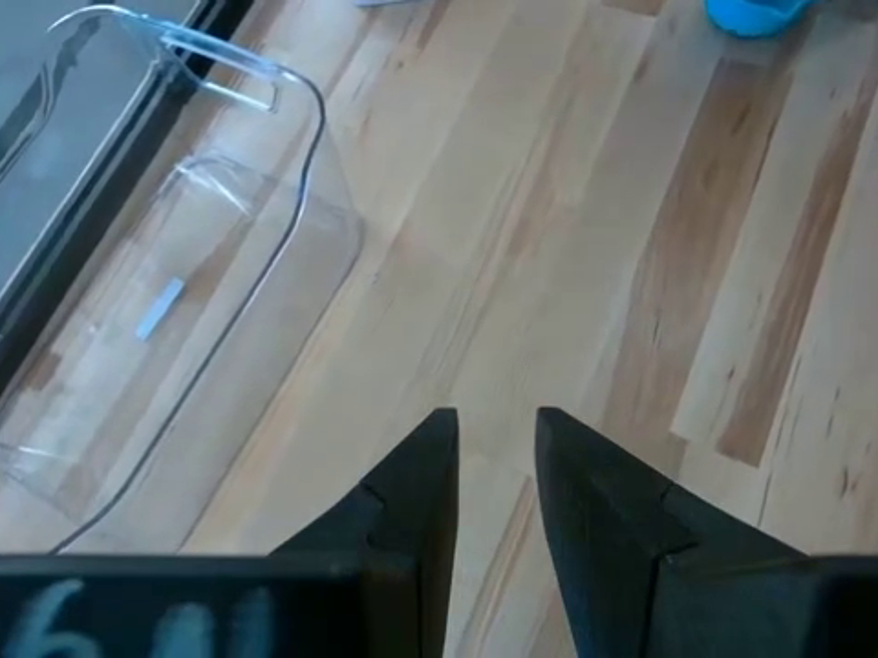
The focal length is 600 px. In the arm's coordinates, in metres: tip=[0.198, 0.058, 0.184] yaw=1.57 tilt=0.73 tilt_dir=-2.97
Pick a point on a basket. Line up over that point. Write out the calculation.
Basket: pixel (134, 320)
Where the gripper would land: (530, 516)
Gap right in the picture ≈ -0.233 m
Gap up in the picture ≈ 0.116 m
Picture right, in the arm's axes = (cos(yaw), sin(yaw)) = (cos(1.57), sin(1.57)) = (0.001, 1.000)
Picture up, in the arm's axes = (-sin(yaw), cos(yaw)) = (-1.000, 0.001)
Move = gap right × picture right + gap up × picture up = -0.233 × (0.001, 1.000) + 0.116 × (-1.000, 0.001) = (-0.116, -0.233) m
New position = tip + move = (0.198, 0.058) + (-0.116, -0.233) = (0.082, -0.175) m
Distance to move = √((-0.116)² + (-0.233)²) = 0.260 m
Lined up to begin with (within 0.02 m)? 0.260 ≥ 0.02, so no
